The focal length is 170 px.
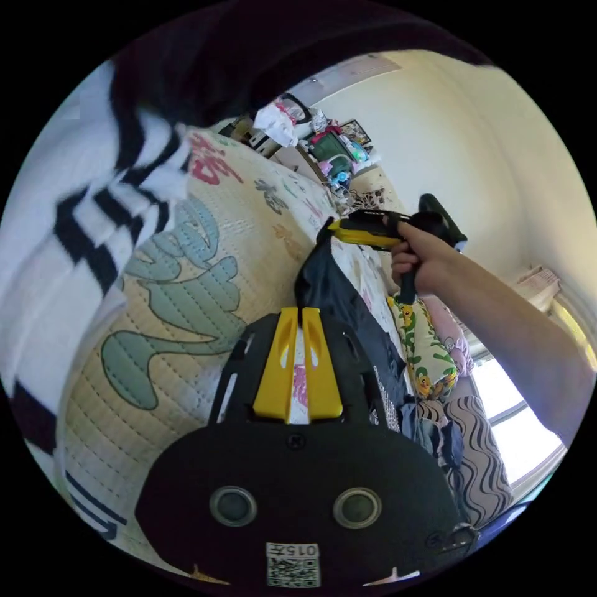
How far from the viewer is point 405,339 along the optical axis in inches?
62.90

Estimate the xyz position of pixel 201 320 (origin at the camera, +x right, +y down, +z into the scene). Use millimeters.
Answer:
(-95, 14, 150)

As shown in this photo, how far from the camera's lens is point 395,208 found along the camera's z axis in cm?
208.9

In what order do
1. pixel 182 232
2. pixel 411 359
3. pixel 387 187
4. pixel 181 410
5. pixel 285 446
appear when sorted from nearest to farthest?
pixel 285 446 → pixel 181 410 → pixel 182 232 → pixel 411 359 → pixel 387 187

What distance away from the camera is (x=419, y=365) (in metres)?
1.383

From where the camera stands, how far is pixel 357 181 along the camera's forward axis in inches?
79.81

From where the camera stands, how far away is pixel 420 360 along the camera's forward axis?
1392mm

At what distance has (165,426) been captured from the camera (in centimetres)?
8.5

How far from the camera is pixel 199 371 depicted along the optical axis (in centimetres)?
13.0

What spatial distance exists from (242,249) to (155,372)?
188 mm

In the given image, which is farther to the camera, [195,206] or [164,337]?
[195,206]

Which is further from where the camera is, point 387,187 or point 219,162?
point 387,187

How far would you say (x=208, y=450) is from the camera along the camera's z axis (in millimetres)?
42

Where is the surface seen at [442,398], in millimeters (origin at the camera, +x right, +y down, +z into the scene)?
(1556, 1016, 1390)

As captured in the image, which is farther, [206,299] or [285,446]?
[206,299]

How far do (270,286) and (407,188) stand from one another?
2.904 metres

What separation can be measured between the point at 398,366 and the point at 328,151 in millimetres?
2409

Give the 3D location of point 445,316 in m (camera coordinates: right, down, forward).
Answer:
(1.681, 0.127, 1.630)

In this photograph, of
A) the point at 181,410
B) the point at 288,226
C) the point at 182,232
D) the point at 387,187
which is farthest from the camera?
the point at 387,187

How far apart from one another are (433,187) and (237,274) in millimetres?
3105

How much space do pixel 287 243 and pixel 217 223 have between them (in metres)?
0.161

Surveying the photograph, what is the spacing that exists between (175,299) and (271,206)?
1.043ft

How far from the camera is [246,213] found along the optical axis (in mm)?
273
